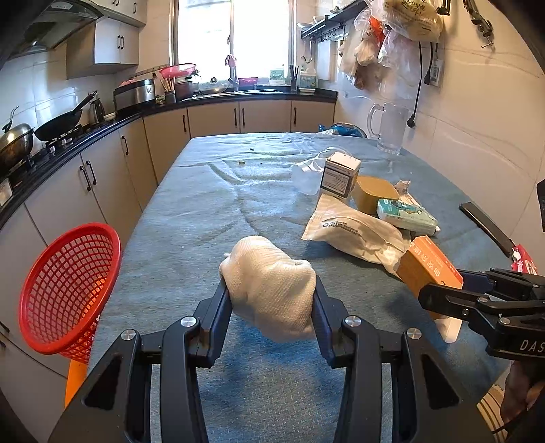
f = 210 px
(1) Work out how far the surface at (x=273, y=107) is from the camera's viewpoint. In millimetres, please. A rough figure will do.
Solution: 1294
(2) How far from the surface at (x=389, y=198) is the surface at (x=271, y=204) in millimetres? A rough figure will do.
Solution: 164
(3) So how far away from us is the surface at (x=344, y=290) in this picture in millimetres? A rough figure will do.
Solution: 174
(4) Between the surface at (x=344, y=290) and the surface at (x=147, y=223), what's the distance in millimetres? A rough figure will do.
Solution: 243
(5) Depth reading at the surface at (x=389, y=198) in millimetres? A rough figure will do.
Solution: 252
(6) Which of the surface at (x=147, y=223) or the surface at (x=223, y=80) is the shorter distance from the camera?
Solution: surface at (x=147, y=223)
